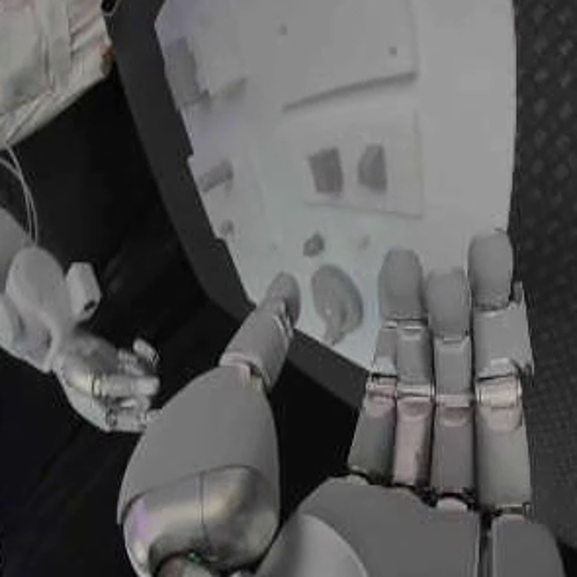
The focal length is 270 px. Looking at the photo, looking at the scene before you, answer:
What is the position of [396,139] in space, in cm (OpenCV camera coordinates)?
(5.7, -6.9, 13.4)

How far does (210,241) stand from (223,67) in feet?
1.09

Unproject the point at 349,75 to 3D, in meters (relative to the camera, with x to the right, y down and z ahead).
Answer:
(0.031, -0.101, 0.136)

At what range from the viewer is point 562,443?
0.11m

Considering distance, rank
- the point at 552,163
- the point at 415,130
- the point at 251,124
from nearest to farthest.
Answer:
the point at 552,163 < the point at 415,130 < the point at 251,124

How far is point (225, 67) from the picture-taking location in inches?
8.13

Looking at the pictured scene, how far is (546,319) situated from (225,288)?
0.57 m

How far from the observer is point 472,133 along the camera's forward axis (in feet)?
0.35

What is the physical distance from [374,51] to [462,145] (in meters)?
0.06

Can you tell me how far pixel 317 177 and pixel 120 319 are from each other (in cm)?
133.1

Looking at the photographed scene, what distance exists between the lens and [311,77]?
0.16 m

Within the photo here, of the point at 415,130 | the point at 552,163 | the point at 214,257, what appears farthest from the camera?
the point at 214,257

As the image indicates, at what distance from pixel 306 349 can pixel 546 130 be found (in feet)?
1.21

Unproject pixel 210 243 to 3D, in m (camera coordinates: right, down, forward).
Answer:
(-0.155, -0.072, 0.520)

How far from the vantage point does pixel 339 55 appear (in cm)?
13.4

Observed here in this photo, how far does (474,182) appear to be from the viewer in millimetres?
116

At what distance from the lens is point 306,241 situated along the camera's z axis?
0.26m

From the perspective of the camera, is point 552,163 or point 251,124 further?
point 251,124

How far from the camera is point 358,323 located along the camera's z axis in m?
0.25

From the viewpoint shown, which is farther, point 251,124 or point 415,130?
point 251,124

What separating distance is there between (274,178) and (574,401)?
285 millimetres

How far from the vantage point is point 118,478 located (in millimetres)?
895
